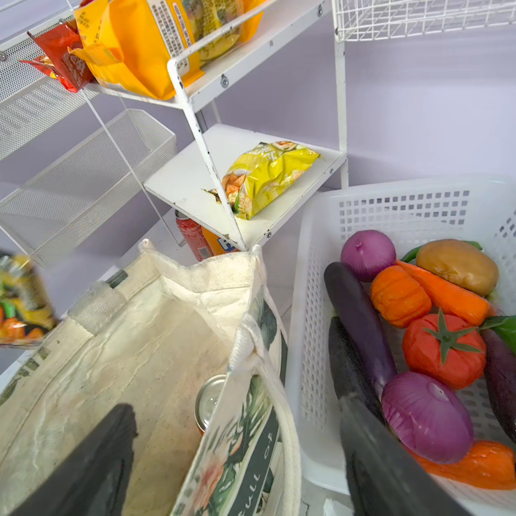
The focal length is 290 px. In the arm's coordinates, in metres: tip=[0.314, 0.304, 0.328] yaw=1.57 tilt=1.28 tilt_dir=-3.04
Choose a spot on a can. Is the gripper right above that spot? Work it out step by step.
Can: at (210, 391)
Going straight down, the gripper lands at: (299, 491)
Offset right in the picture ≈ -0.082 m
Offset up in the picture ≈ 0.086 m
Picture right, in the arm's axes = (cos(yaw), sin(yaw)) = (cos(1.57), sin(1.57)) = (0.001, 1.000)
Picture up, in the arm's axes = (-sin(yaw), cos(yaw)) = (-1.000, 0.001)
Move = offset right · picture right + offset up · picture up = -0.082 · (0.001, 1.000) + 0.086 · (-1.000, 0.001) = (-0.086, -0.082) m
Target = tip + move = (0.314, 0.304) + (-0.086, -0.082) = (0.228, 0.222) m
Length of the move = √((-0.086)² + (-0.082)²) = 0.119 m
Lined up (within 0.02 m)? 0.119 ≥ 0.02, so no
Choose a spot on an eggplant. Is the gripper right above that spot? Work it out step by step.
Eggplant: at (348, 296)
Going straight down, the gripper lands at: (299, 491)
Offset right in the picture ≈ 0.085 m
Offset up in the picture ≈ 0.195 m
Picture right, in the arm's axes = (cos(yaw), sin(yaw)) = (cos(1.57), sin(1.57)) = (0.001, 1.000)
Picture up, in the arm's axes = (-sin(yaw), cos(yaw)) = (-1.000, 0.001)
Move = offset right · picture right + offset up · picture up = 0.085 · (0.001, 1.000) + 0.195 · (-1.000, 0.001) = (-0.195, 0.085) m
Target = tip + move = (0.314, 0.304) + (-0.195, 0.085) = (0.119, 0.389) m
Length of the move = √((-0.195)² + 0.085²) = 0.213 m
Lined up (within 0.02 m)? 0.213 ≥ 0.02, so no
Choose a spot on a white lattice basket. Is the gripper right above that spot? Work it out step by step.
White lattice basket: at (491, 208)
Going straight down, the gripper lands at: (299, 491)
Offset right in the picture ≈ 0.286 m
Offset up in the picture ≈ 0.266 m
Picture right, in the arm's axes = (cos(yaw), sin(yaw)) = (cos(1.57), sin(1.57)) = (0.001, 1.000)
Picture up, in the arm's axes = (-sin(yaw), cos(yaw)) = (-1.000, 0.001)
Move = offset right · picture right + offset up · picture up = 0.286 · (0.001, 1.000) + 0.266 · (-1.000, 0.001) = (-0.266, 0.286) m
Target = tip + move = (0.314, 0.304) + (-0.266, 0.286) = (0.048, 0.590) m
Length of the move = √((-0.266)² + 0.286²) = 0.391 m
Lined up (within 0.02 m)? 0.391 ≥ 0.02, so no
